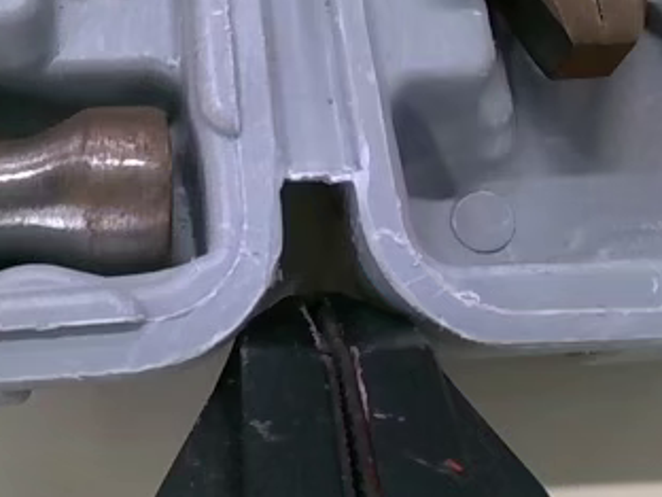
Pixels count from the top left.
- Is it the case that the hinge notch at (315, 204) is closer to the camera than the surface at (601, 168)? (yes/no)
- Yes.
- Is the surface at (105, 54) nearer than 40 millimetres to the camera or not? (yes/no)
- No.
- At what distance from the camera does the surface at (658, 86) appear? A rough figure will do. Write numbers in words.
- One hundred nineteen millimetres.
